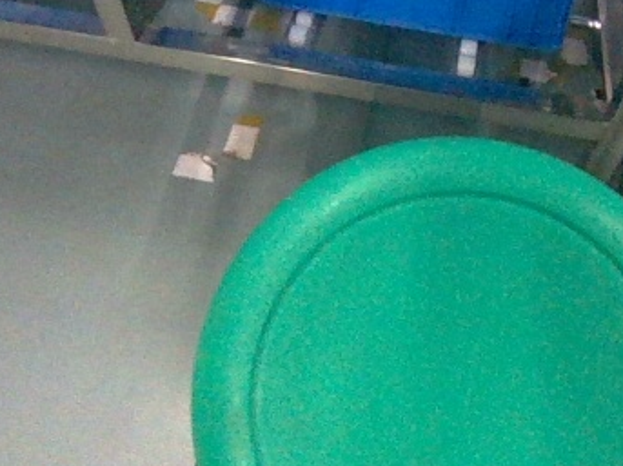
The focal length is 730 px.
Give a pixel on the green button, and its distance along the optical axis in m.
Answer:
(464,372), 0.068 m

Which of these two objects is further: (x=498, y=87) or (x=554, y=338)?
(x=498, y=87)

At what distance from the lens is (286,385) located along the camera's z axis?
2.65 inches

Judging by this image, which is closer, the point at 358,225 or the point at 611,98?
the point at 358,225

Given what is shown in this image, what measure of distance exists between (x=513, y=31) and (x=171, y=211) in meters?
0.56

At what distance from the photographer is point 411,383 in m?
0.07

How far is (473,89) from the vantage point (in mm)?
904

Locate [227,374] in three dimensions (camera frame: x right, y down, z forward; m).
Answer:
(-0.007, 0.013, 0.066)

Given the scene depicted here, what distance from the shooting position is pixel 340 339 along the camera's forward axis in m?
0.07

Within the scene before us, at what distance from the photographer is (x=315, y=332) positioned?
6.8 cm

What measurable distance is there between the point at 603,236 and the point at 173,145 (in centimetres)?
115.7

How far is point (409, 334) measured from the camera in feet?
0.23

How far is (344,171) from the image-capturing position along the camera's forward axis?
0.07 m

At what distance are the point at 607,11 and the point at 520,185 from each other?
106.4 cm

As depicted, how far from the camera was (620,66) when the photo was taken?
0.94 m

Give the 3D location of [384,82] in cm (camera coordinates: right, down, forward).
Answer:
(9.2, -19.0, 90.6)

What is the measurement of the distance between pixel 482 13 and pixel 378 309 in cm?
91.4
